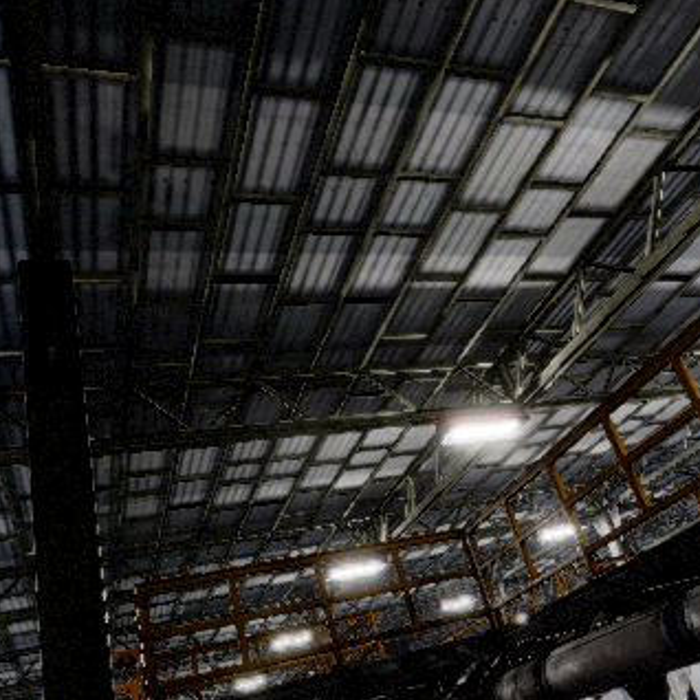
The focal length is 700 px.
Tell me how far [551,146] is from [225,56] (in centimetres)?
409

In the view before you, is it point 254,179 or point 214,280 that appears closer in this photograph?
point 254,179

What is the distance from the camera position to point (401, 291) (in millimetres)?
10478

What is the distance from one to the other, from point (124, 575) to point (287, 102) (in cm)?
1459

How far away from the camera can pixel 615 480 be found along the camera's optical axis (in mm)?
22175

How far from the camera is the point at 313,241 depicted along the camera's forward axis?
9180 mm

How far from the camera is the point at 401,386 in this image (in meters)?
13.2

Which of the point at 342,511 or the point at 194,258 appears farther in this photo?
the point at 342,511

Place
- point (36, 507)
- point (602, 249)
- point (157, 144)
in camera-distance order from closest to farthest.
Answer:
point (36, 507) → point (157, 144) → point (602, 249)

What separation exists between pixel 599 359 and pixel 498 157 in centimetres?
670

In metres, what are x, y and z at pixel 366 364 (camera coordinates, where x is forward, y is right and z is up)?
(12.15, 0.31, -0.29)

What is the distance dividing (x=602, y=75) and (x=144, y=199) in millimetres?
5279

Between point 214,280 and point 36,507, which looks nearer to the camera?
point 36,507

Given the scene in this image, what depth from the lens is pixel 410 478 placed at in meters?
16.8

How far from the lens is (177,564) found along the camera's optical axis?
18.5m

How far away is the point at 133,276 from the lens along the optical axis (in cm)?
878

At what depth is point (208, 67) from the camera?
6.81 metres

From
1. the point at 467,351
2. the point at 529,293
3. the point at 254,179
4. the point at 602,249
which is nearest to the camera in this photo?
the point at 254,179

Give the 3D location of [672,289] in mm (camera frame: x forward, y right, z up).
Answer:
(12687, 5891, 1065)

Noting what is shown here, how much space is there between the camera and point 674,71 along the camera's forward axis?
8.18 m

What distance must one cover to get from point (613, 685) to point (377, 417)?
6.34 meters

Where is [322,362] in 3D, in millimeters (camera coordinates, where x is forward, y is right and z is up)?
(11729, -432, -241)

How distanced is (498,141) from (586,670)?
5893 mm
